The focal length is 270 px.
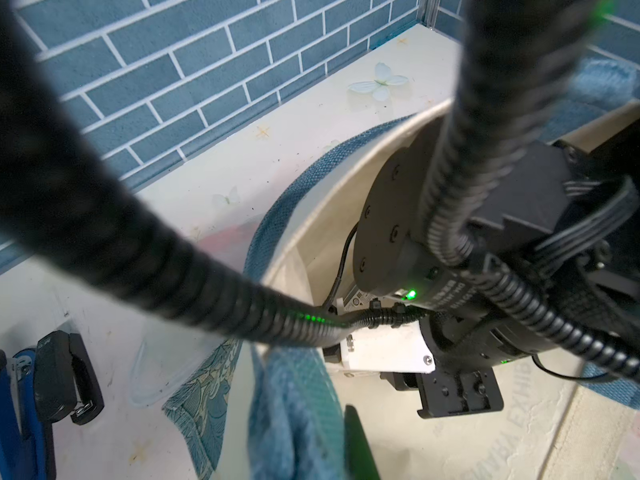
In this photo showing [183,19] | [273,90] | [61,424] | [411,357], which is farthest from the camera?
[273,90]

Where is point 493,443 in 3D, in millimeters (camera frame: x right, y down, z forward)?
(179, 196, 252)

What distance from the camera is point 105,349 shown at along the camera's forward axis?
1.141 feet

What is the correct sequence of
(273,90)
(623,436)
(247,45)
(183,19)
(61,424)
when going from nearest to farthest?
(623,436) → (61,424) → (183,19) → (247,45) → (273,90)

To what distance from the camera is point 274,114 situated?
527 millimetres

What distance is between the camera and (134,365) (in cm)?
33.4

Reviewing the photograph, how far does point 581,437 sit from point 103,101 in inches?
27.45

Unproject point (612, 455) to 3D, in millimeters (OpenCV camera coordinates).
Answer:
(297, 204, 240)

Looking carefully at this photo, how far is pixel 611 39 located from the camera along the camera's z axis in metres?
0.46

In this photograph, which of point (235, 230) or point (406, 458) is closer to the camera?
point (406, 458)

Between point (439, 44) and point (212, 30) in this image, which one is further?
point (439, 44)

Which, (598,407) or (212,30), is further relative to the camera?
(212,30)

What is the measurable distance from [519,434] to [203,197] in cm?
50.5

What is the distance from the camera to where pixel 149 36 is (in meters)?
0.40

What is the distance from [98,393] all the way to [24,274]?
9.02 inches

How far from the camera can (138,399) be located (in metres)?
0.32

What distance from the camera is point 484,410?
0.16m

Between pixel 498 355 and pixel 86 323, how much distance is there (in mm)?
466

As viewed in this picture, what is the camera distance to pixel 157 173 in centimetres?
50.6

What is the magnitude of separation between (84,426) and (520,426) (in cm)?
47.8

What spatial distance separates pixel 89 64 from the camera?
0.38m

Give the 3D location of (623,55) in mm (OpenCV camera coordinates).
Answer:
(523, -298, 451)

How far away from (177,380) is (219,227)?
199 millimetres
